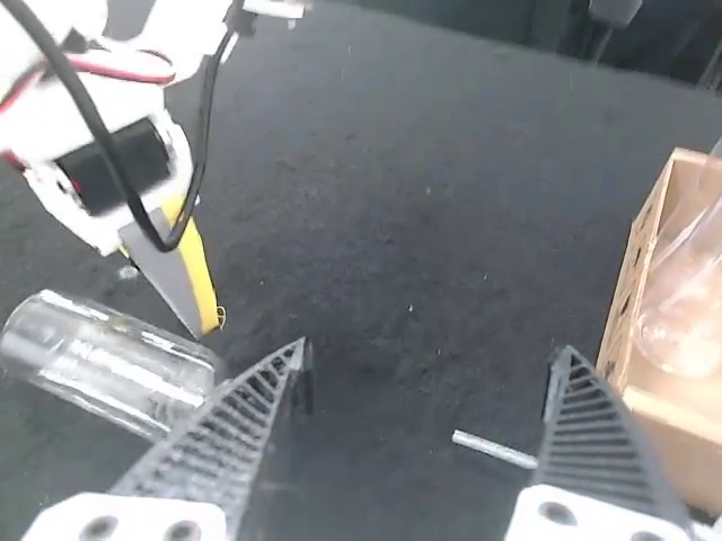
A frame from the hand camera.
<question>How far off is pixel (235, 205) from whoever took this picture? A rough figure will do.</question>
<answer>About 30 cm.</answer>
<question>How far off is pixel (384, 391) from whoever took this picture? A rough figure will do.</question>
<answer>About 23 cm.</answer>
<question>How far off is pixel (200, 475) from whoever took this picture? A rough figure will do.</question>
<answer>About 9 cm.</answer>
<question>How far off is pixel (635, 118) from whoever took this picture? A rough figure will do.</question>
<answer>About 34 cm.</answer>
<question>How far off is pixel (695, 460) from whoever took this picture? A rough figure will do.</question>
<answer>About 18 cm.</answer>
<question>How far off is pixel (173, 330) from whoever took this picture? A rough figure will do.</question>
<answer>About 26 cm.</answer>
